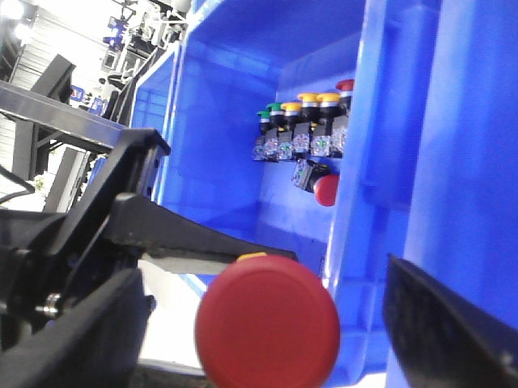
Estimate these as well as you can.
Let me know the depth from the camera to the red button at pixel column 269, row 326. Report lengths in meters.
0.103 meters

